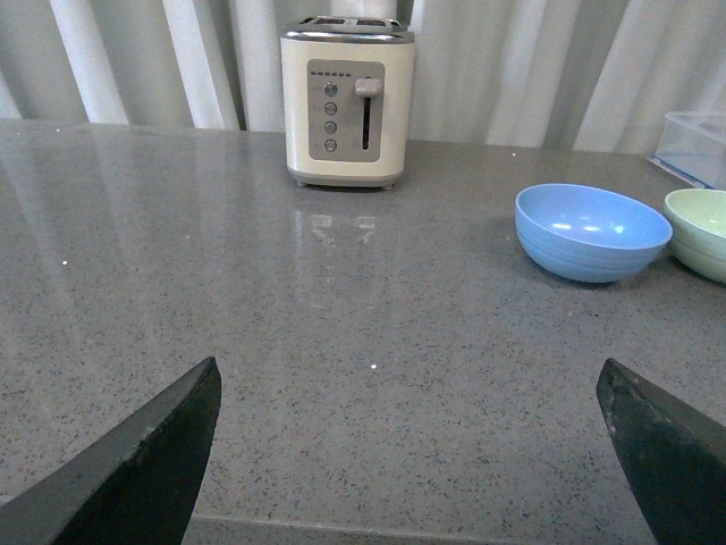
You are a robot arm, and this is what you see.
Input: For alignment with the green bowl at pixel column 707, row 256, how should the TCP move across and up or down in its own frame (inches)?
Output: The gripper should go 12 in right and 5 in down.
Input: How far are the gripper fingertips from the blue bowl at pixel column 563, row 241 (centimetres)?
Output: Something like 32 cm.
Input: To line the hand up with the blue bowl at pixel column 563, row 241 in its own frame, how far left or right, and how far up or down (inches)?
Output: To center the blue bowl at pixel column 563, row 241 on the tool axis, the gripper moves 6 in right and 4 in down.
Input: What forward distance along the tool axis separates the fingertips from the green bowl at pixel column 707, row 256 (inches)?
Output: Around 11 in to go.
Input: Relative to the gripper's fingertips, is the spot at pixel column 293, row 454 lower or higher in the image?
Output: The spot at pixel column 293, row 454 is lower in the image.
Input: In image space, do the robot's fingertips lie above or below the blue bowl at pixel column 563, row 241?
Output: The robot's fingertips appear below the blue bowl at pixel column 563, row 241 in the image.
